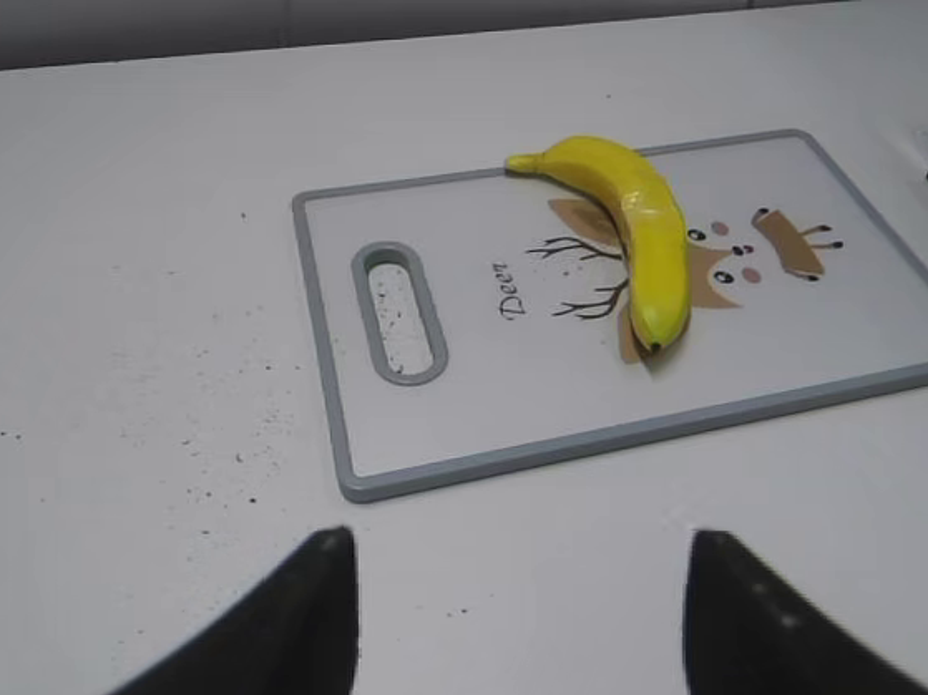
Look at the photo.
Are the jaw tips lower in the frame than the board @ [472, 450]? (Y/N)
Y.
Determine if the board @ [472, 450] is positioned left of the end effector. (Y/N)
Y
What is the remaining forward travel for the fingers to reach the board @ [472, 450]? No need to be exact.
In the pointing direction, the distance still to close between the jaws and the board @ [472, 450] is 27cm.
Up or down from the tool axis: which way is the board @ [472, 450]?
To aim directly at the board @ [472, 450], the end effector must shift, in its own frame, down.
